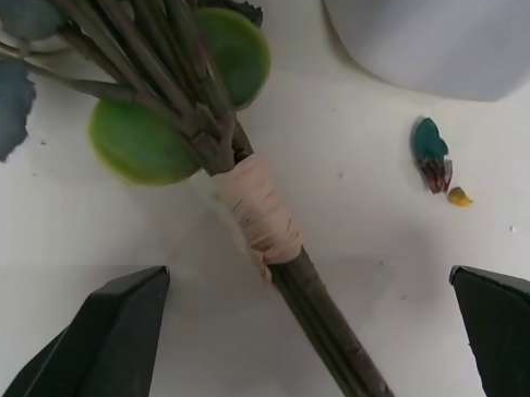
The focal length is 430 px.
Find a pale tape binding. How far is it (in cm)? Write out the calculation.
Location: (259, 216)
Endpoints: (233, 169), (287, 261)
Size in the image = sqrt((287 - 233)^2 + (261 - 169)^2) = 107 px
Real size ≈ 2.5 cm
Distance = focal length * real size / size in the image = 430 * 2.5 / 107 = 10.0 cm
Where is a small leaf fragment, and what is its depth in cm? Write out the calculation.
Location: (429, 167)
Endpoints: (419, 119), (444, 193)
Size in the image = sqrt((444 - 419)^2 + (193 - 119)^2) = 78 px
Real size ≈ 2.4 cm
Distance = focal length * real size / size in the image = 430 * 2.4 / 78 = 13.2 cm
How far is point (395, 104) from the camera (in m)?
0.134
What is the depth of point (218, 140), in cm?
9.9
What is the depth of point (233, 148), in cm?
10.2
